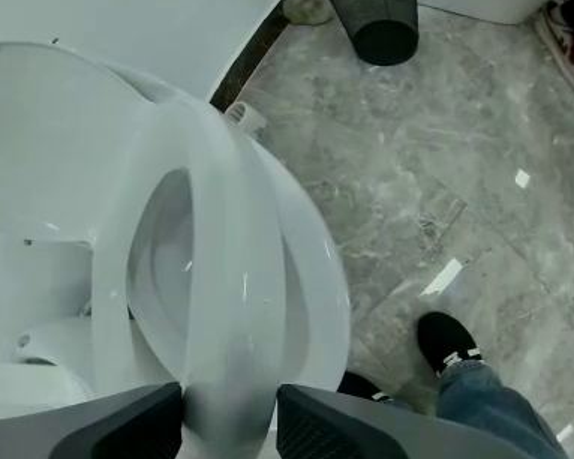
Which one is closer to the lens, the spot at pixel (39, 143) or the spot at pixel (397, 185), in this image?
=> spot at pixel (39, 143)
I want to know how far the spot at pixel (95, 177) is from the camera. [cm] Leave out the unit.
=> 32.2
checking depth order, the spot at pixel (266, 119) or the spot at pixel (66, 233) nearer the camera?
=> spot at pixel (66, 233)
Length of the straight line joining the spot at pixel (433, 269) and the spot at pixel (39, 143), in cm? Leave out the unit.
=> 81.3
What's the distance to the spot at pixel (81, 395) from the camera position, in cm? Leave out the unit.
=> 36.6
Find the real distance, not the image one, between the spot at pixel (81, 395) and the spot at pixel (66, 233). [cm] Leave out the unit.
=> 51.7
From the camera, how far is the spot at pixel (433, 269), in cm? Leave out the unit.
=> 49.3
